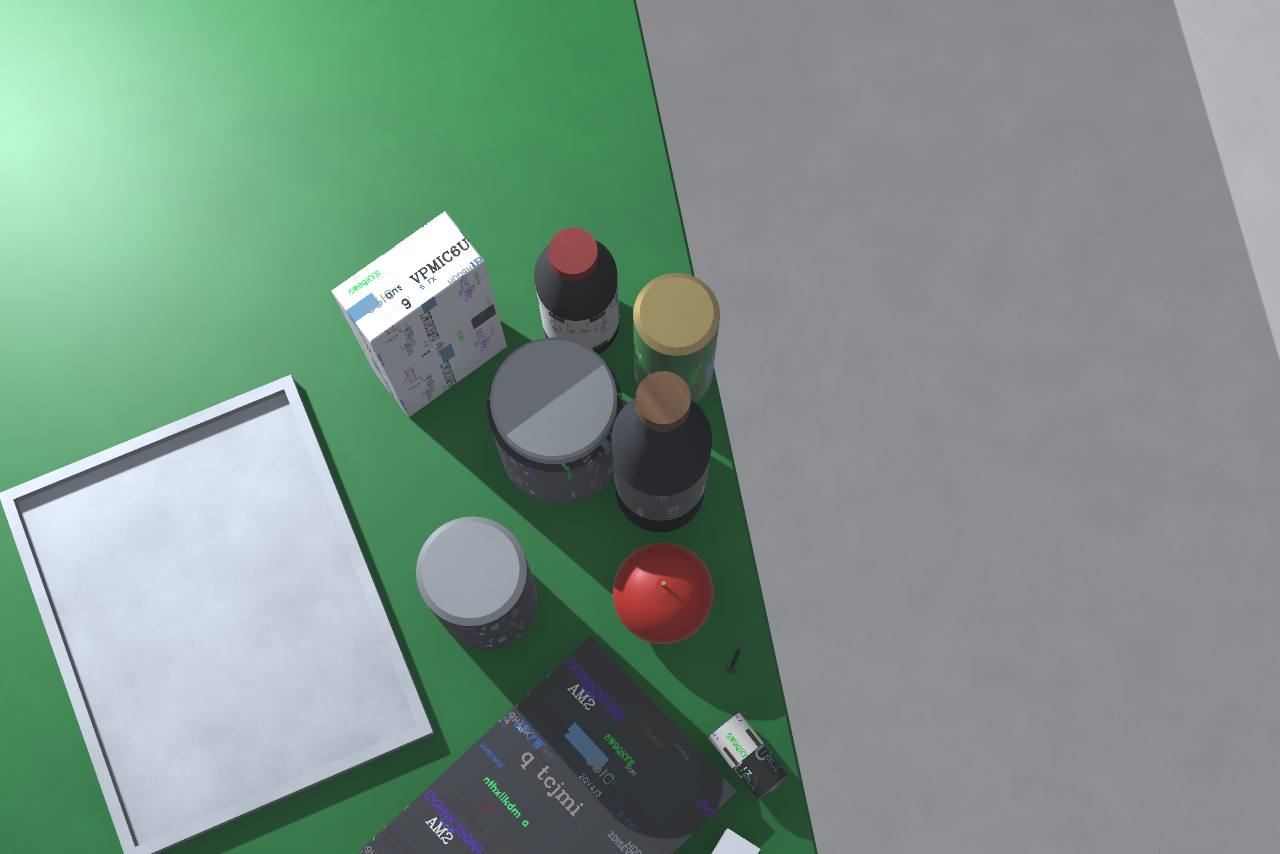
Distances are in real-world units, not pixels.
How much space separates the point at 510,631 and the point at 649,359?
0.192 metres

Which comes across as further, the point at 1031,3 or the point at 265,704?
the point at 1031,3

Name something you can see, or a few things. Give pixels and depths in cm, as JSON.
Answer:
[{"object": "tray", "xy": [213, 618], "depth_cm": 117.7}, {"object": "jar", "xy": [555, 419], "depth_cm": 108.7}]

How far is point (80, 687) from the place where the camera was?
3.806ft

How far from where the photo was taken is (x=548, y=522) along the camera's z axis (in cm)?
119.5

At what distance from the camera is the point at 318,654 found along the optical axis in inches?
46.08

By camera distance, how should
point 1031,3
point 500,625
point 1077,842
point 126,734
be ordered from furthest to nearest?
point 1031,3, point 1077,842, point 126,734, point 500,625

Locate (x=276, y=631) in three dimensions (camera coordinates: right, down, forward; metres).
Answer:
(-0.238, 0.134, 1.174)

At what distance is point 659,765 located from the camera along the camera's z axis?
1.135m

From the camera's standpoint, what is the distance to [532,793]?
1131 millimetres

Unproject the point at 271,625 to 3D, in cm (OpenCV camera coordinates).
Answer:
(-24.2, 13.0, 117.5)

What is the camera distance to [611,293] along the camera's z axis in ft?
3.705

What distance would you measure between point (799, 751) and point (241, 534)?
764 mm

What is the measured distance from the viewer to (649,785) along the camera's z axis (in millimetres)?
1132

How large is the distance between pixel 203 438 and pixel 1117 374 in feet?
3.397

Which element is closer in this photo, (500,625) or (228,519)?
(500,625)

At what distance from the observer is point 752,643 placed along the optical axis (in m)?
1.174

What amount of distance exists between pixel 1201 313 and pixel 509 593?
108.5 centimetres
